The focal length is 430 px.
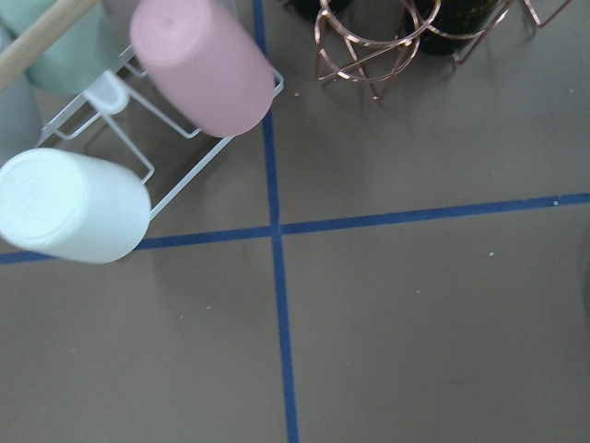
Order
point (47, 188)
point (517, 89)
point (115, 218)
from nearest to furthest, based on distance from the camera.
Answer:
1. point (47, 188)
2. point (115, 218)
3. point (517, 89)

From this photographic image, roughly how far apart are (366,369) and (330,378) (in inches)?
1.32

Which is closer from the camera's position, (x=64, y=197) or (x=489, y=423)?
(x=64, y=197)

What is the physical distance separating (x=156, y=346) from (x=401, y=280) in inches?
9.12

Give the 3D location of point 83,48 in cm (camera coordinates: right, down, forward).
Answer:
(-12.5, -10.3, 25.1)

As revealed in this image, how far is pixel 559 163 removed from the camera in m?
0.405

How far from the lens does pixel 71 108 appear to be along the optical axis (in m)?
0.402

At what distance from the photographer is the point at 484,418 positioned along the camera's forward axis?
384 millimetres

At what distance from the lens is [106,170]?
27.3 centimetres

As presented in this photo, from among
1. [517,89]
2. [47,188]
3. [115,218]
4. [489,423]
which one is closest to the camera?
[47,188]

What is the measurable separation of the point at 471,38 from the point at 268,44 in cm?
18.9

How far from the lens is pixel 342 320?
15.41 inches

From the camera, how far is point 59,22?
0.686ft

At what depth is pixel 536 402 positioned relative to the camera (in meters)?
0.385

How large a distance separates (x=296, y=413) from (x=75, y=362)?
205 mm

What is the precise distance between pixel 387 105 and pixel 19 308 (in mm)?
390

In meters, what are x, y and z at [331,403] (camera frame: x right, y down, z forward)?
(0.032, 0.161, 0.385)

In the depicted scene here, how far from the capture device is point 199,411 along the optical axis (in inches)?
15.11

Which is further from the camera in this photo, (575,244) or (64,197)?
(575,244)

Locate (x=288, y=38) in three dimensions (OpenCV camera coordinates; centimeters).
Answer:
(-0.7, -17.9, 41.5)

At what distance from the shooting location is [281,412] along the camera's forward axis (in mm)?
384

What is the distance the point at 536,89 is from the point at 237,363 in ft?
1.254

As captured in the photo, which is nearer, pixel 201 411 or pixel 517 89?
pixel 201 411
